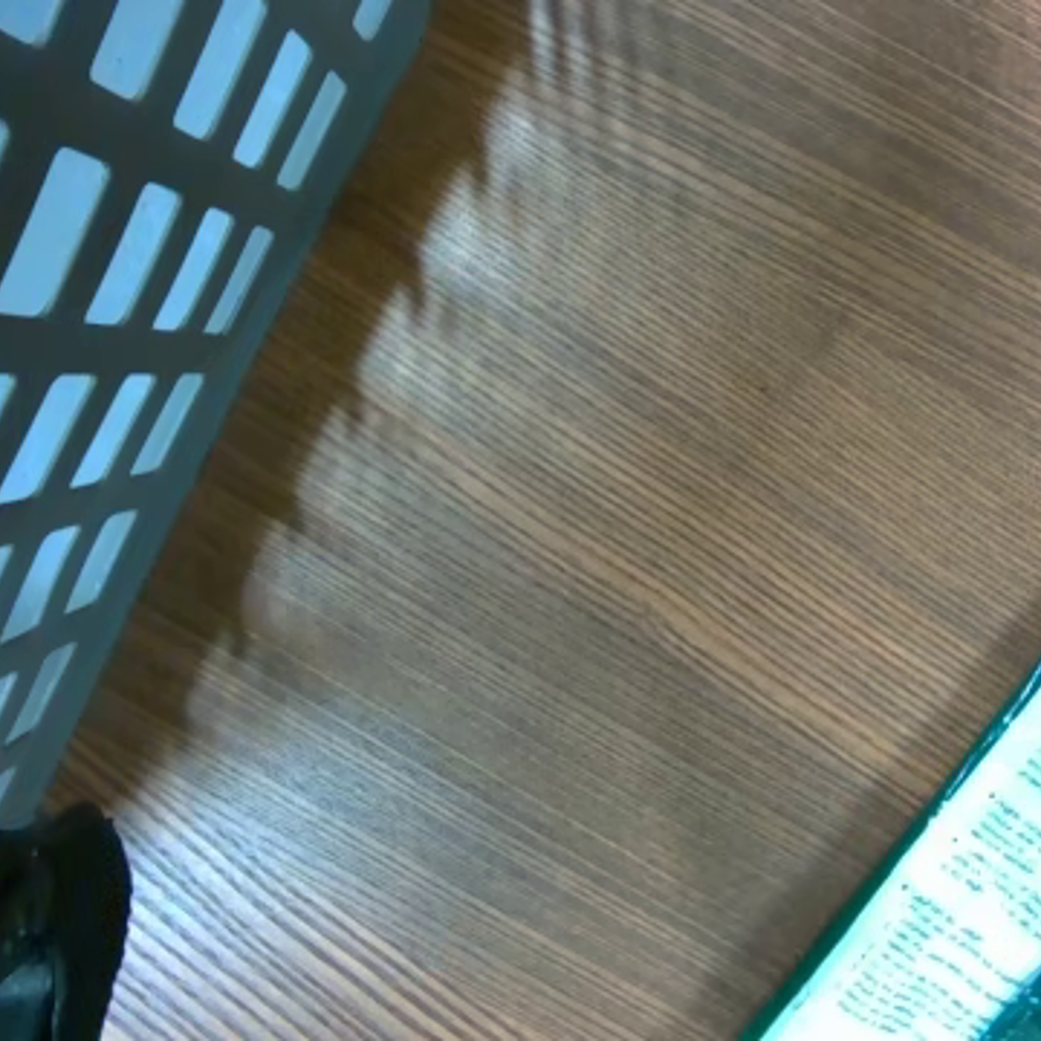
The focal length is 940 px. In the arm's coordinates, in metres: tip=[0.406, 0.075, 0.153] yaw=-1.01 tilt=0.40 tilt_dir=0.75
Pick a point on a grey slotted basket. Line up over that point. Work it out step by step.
Grey slotted basket: pixel (36, 172)
Where the gripper would land: (705, 605)
Offset right in the image ≈ -0.096 m
Offset up in the image ≈ 0.082 m
Image right, in the arm's axes = (cos(yaw), sin(yaw)) = (cos(-1.01), sin(-1.01)) = (0.532, -0.847)
Image up, in the arm's axes = (-sin(yaw), cos(yaw)) = (0.847, 0.532)
Move = offset right · image right + offset up · image up = -0.096 · (0.532, -0.847) + 0.082 · (0.847, 0.532) = (0.018, 0.125) m
Goal = tip + move = (0.406, 0.075) + (0.018, 0.125) = (0.424, 0.200) m
Length of the move = √(0.018² + 0.125²) = 0.126 m
Lined up before moving (within 0.02 m)? 0.126 ≥ 0.02, so no
